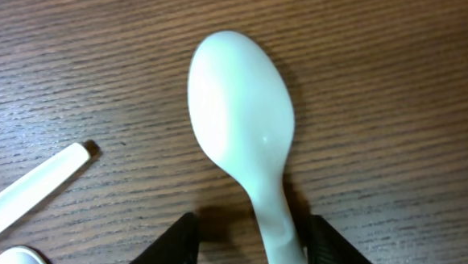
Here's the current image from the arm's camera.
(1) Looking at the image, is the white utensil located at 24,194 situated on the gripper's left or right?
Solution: left
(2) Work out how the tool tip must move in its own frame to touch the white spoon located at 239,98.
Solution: 0.4cm left, then 4.6cm up, then 0.7cm forward
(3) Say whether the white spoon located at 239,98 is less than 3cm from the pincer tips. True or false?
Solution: false
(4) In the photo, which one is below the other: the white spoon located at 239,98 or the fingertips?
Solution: the fingertips
